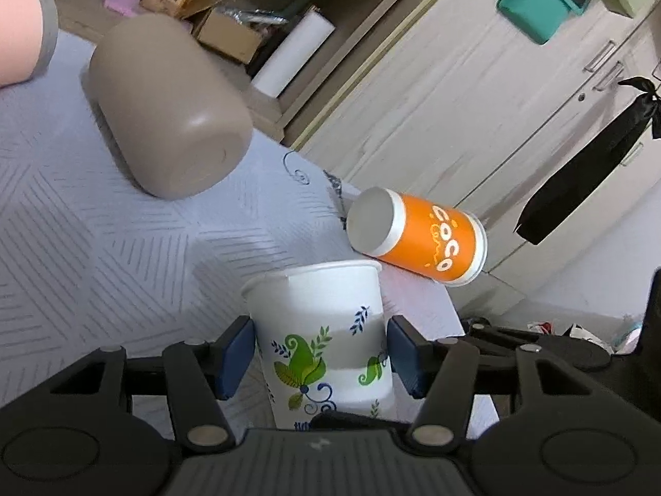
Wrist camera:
(1) To swap the orange cup at pixel [421, 236] and the taupe tumbler at pixel [169, 107], which way should someone at the camera slide the orange cup at pixel [421, 236], left or right?
Solution: left
(2) To stretch a string straight from the camera to one object, which needs the longer string, the taupe tumbler at pixel [169, 107] or the orange cup at pixel [421, 236]?
Solution: the orange cup
(3) After a horizontal mirror of the image, is the taupe tumbler at pixel [169, 107] found to the right or left of the white floral paper cup at pixel [321, 334]?
Solution: right
(4) If the photo were a map with north at the top, would the orange cup at pixel [421, 236] be north of the taupe tumbler at pixel [169, 107]?
Solution: no
(5) Viewed upside down, would the orange cup at pixel [421, 236] look lower in the photo than the white floral paper cup at pixel [321, 334]?
Solution: yes
(6) Which would a vertical shutter slit moving right-to-left across the frame expose first, the white floral paper cup at pixel [321, 334] or the orange cup at pixel [421, 236]?
Solution: the orange cup
